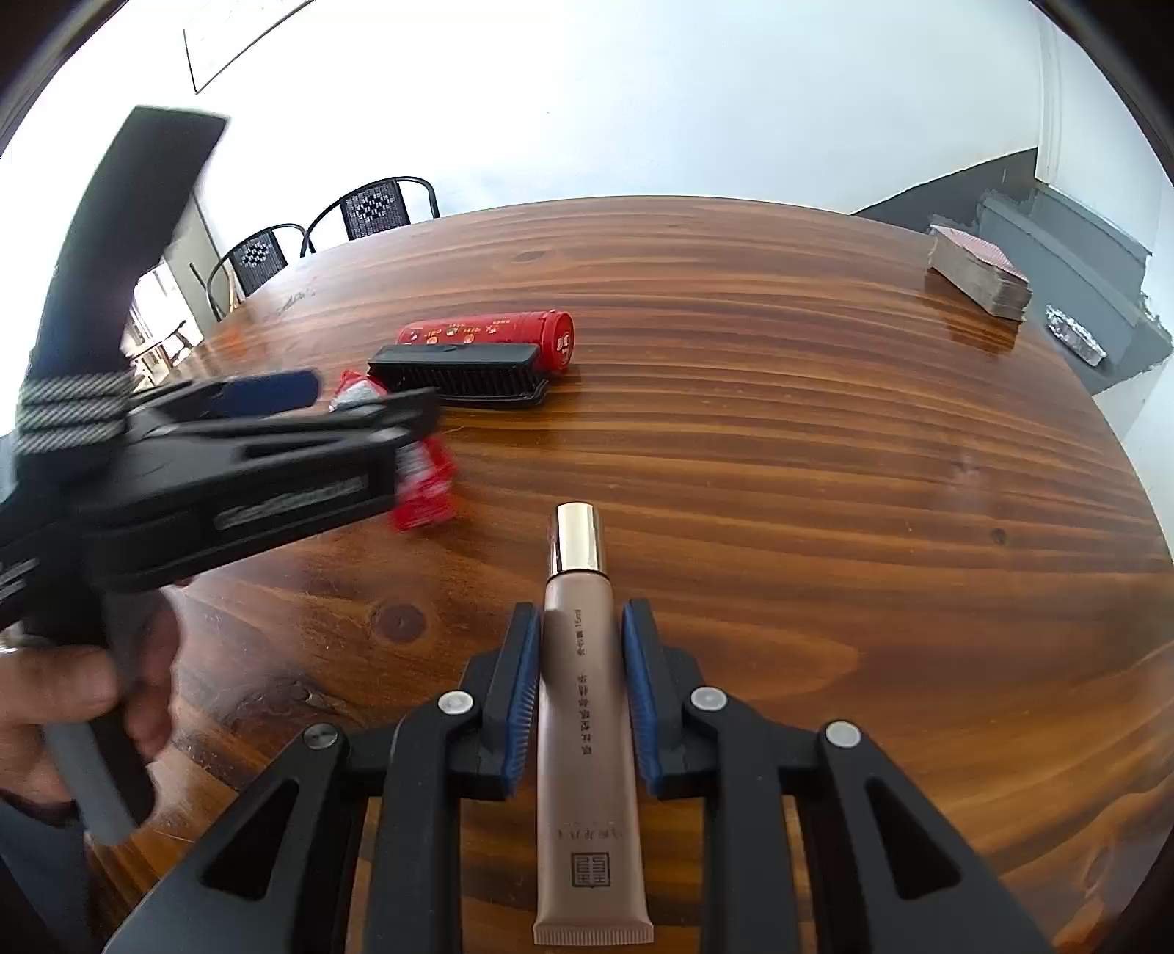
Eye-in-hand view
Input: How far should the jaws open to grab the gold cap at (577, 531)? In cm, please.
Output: It's about 1.5 centimetres across.
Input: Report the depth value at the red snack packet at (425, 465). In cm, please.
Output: It's roughly 15.7 centimetres from the lens.
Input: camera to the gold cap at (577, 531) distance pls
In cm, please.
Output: The camera is 13.3 centimetres from the gold cap at (577, 531).
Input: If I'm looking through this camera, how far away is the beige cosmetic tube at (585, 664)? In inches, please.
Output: Around 4.0 inches.
